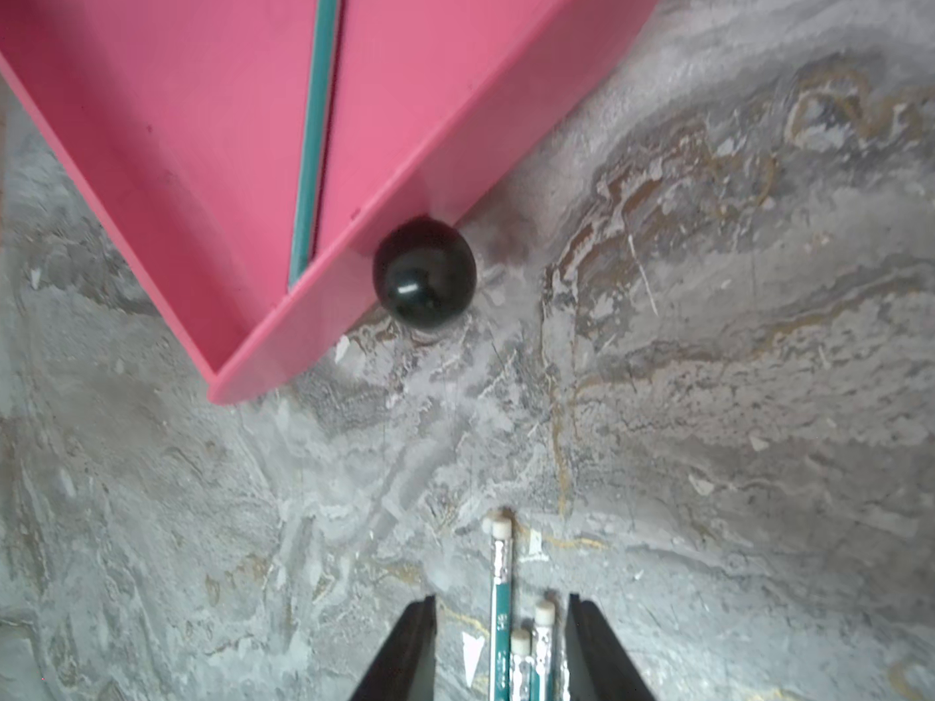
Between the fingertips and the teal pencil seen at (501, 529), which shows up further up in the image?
In the image, the teal pencil seen at (501, 529) appears further up.
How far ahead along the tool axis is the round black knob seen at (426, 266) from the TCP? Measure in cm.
5.9cm.
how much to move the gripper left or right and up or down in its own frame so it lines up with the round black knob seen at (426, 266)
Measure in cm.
Move 2.3cm left and 5.7cm up.
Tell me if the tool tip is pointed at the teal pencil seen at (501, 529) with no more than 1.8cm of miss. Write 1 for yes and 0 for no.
0
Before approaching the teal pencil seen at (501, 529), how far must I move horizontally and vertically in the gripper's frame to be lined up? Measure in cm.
It's 0.2cm left and 3.3cm down.
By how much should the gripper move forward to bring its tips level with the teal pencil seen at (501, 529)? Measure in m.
0.059m.
